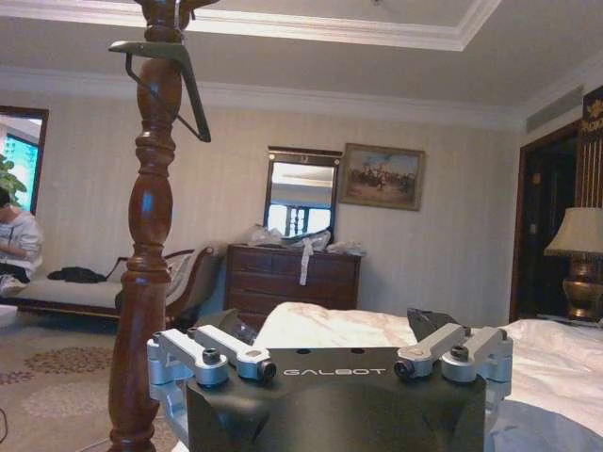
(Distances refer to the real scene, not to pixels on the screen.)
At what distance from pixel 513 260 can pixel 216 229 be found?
9.763 feet

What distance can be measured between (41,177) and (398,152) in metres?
3.71

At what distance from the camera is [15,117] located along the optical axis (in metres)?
3.94

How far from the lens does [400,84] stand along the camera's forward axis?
3.46 m

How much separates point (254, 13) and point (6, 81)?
9.872 ft

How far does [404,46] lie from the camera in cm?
282.8

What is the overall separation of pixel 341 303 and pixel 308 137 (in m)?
1.71

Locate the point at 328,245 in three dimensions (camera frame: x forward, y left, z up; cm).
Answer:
(358.6, -24.1, -13.8)

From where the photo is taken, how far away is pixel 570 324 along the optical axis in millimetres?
2169

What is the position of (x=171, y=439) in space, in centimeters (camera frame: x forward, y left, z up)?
(165.2, 59.4, -93.5)

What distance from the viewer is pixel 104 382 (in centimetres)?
219.5

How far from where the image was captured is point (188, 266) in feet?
9.96

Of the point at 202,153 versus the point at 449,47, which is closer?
the point at 449,47

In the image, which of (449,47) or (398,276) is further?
(398,276)

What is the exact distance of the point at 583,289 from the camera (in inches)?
91.79

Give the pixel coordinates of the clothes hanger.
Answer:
(191, 93)

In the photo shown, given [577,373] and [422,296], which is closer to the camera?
[577,373]

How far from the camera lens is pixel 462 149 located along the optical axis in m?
3.77
